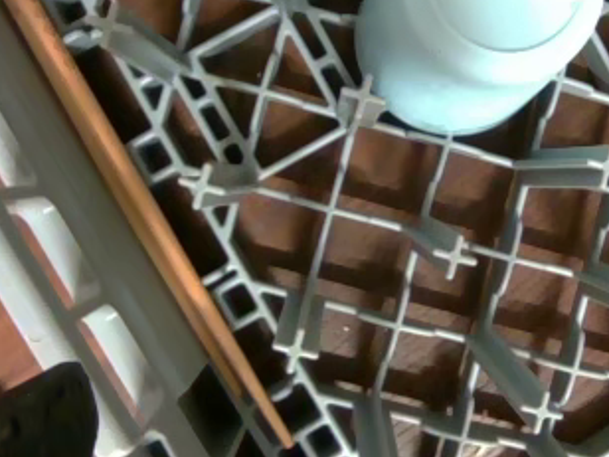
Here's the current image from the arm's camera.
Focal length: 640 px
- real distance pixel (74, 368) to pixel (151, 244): 16.3 centimeters
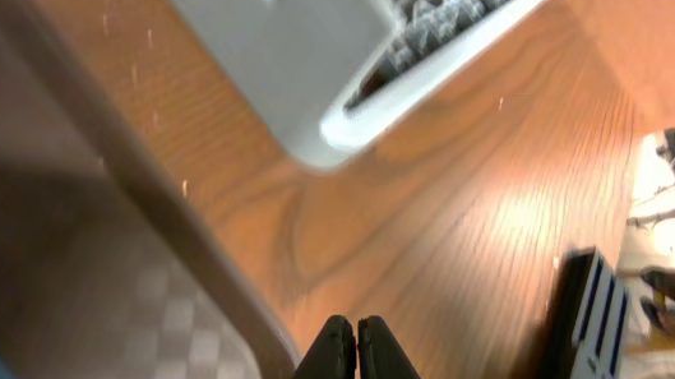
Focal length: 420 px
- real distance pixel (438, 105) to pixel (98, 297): 26.2 centimeters
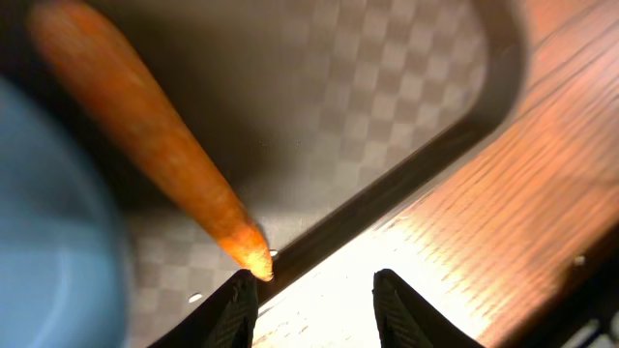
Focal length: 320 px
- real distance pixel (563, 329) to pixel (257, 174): 20.9 centimeters
